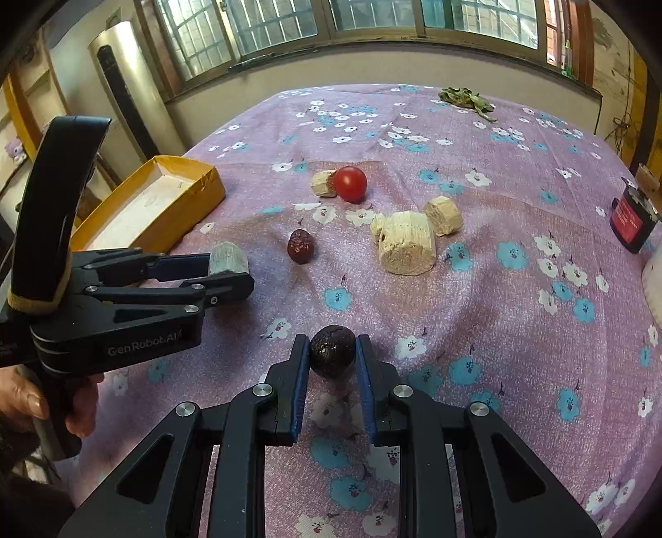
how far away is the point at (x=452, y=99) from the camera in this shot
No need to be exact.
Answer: It's about 1 foot away.
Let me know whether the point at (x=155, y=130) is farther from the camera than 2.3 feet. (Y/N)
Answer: Y.
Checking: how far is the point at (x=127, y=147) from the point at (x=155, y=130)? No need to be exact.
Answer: Somewhere around 1 foot.
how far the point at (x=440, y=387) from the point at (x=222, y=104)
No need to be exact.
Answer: 6 feet
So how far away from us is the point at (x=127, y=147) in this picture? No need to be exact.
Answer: Around 4 feet.
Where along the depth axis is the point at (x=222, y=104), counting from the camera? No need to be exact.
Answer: Depth: 4 feet.
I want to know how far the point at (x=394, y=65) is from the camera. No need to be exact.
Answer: I'd estimate 3 feet.
